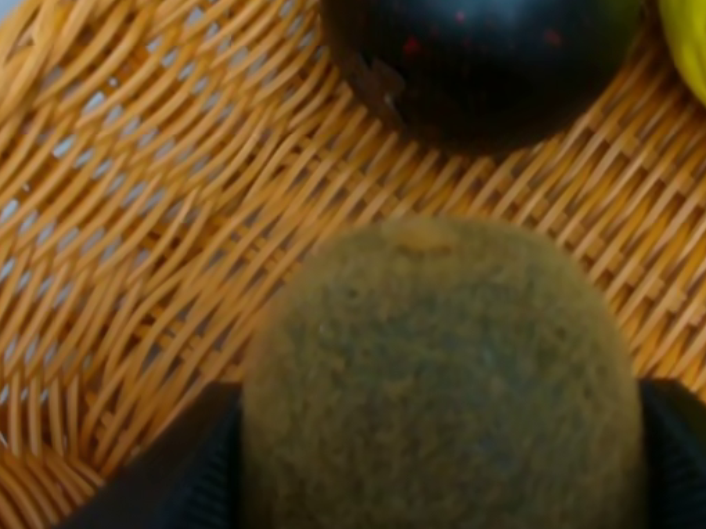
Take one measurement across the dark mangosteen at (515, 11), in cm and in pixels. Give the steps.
Actual size ~ 5.9 cm
Endpoints: (321, 11), (637, 11)
Size in the image = 637 - 321 = 316 px
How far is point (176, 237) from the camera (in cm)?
18.5
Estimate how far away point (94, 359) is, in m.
0.18
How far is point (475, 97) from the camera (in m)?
0.15
